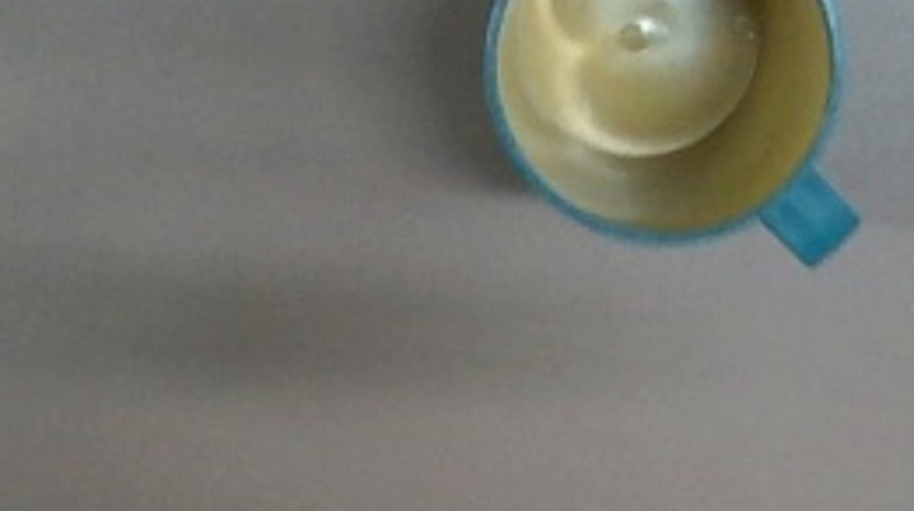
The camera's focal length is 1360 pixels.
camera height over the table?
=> It's 406 mm up.
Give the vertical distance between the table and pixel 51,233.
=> It's 0 mm up.
